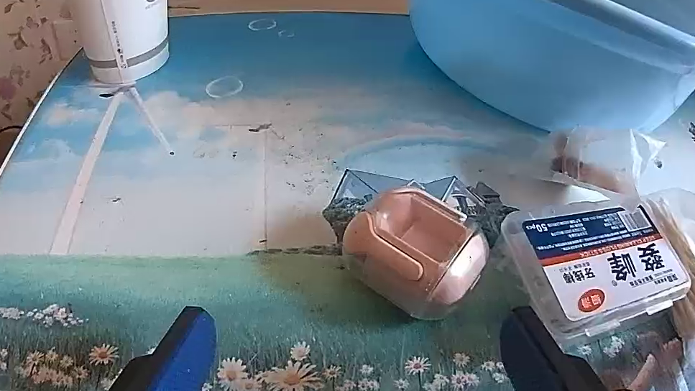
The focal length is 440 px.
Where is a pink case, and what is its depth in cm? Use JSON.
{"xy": [417, 257], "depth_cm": 14.0}
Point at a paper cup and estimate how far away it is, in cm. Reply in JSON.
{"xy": [119, 2], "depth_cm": 19.7}
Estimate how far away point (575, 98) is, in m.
0.200
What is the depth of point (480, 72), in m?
0.224
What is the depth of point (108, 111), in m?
0.217
